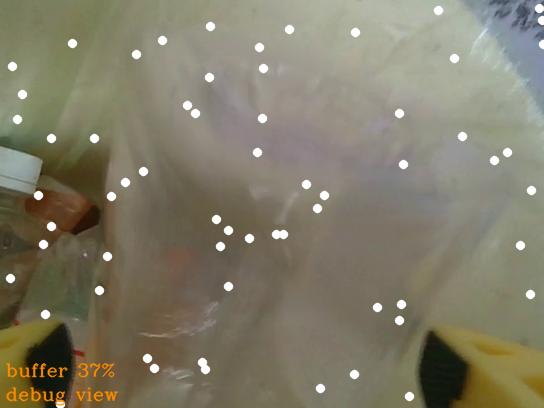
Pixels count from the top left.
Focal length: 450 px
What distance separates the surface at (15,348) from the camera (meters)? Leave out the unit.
0.075
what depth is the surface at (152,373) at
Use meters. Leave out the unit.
0.145
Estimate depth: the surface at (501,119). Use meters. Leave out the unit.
0.156
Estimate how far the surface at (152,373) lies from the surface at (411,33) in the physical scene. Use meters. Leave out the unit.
0.143
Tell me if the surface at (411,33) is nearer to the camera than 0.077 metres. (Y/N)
N
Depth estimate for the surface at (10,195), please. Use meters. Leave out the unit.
0.232
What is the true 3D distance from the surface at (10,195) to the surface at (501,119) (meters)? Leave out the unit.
0.232
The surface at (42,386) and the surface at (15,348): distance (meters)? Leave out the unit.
0.013
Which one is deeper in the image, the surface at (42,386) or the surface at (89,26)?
surface at (89,26)
